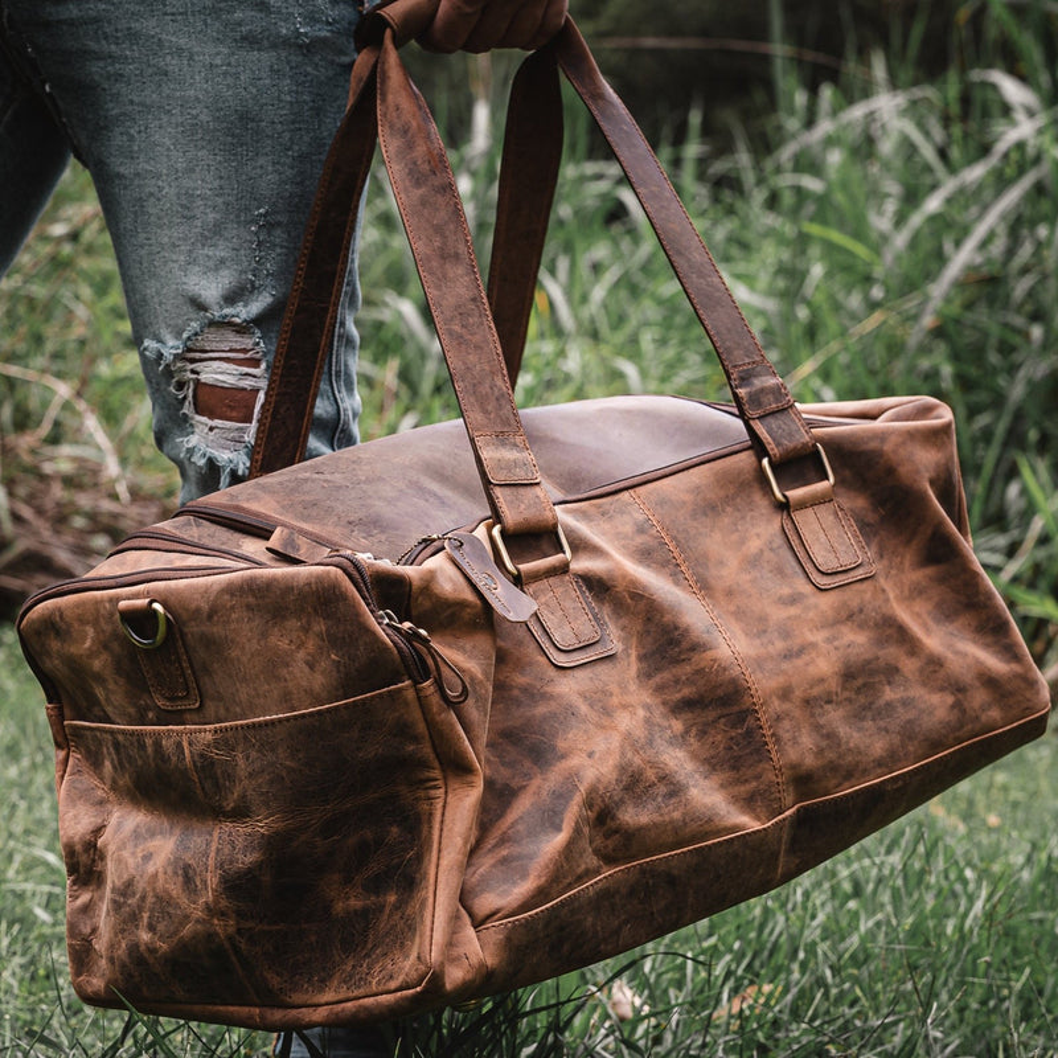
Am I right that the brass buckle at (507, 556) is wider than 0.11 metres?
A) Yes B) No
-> B
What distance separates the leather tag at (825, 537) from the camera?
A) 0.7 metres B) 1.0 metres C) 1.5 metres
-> C
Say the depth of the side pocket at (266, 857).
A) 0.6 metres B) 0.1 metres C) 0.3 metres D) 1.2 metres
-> D
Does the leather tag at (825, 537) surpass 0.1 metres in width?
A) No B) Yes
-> A
